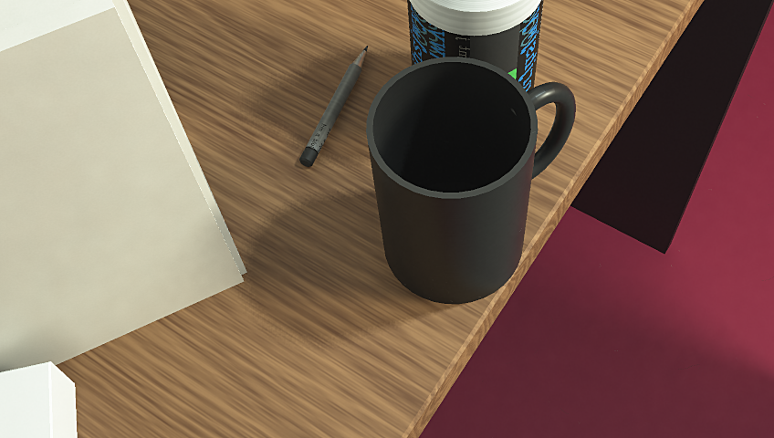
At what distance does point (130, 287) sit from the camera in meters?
0.468

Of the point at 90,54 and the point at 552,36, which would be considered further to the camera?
the point at 552,36

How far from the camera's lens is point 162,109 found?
37.2cm

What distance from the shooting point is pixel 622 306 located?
139.4 cm

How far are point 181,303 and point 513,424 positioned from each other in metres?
0.900

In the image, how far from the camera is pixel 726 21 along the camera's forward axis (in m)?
0.995

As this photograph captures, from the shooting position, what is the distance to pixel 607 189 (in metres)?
1.382

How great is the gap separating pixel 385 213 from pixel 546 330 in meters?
0.979

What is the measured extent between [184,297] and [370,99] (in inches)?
6.42

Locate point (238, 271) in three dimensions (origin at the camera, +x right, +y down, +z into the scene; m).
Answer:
(-0.079, 0.028, 0.502)

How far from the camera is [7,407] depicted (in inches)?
17.72

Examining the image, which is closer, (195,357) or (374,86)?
(195,357)

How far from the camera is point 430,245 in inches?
17.40

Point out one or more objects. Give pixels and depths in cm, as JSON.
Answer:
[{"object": "mug", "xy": [458, 151], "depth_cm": 50.2}]

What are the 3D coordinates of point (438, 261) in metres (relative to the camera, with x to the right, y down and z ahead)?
(0.025, 0.021, 0.455)

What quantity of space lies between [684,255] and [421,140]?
103.9 centimetres

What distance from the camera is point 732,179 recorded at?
1485mm

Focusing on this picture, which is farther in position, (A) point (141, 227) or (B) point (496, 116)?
(B) point (496, 116)
